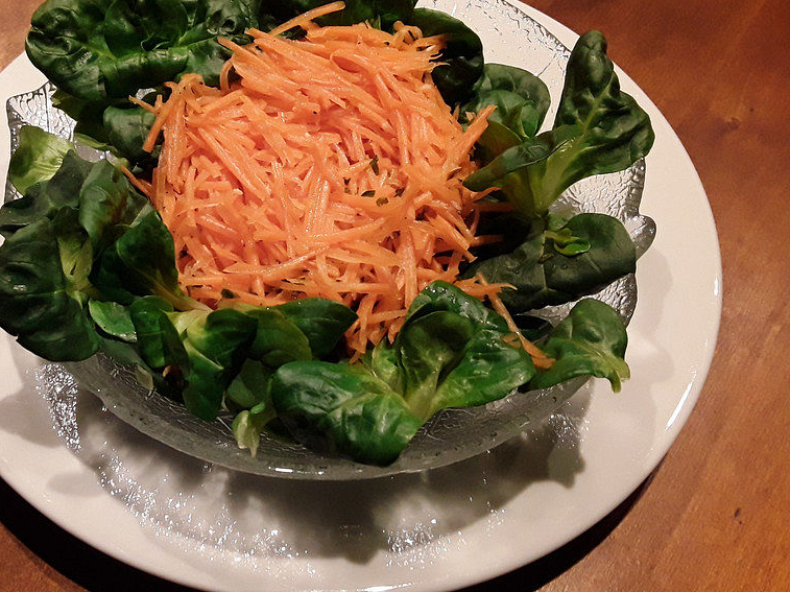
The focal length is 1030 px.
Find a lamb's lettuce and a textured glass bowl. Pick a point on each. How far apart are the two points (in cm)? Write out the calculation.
Lamb's lettuce: pixel (572, 137), depth ≈ 32.5 cm
Textured glass bowl: pixel (449, 423), depth ≈ 31.0 cm
Gap in the image plane ≈ 9.7 cm
Depth gap = 32.5 - 31.0 = 1.5 cm
Straight-line distance = √(gap in the image plane² + depth gap²) = √(9.7² + 1.5²) = 9.8 cm
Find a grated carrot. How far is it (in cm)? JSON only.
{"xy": [320, 173], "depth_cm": 33.6}
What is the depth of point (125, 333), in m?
0.313
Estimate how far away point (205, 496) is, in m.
0.333
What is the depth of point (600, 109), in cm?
33.8
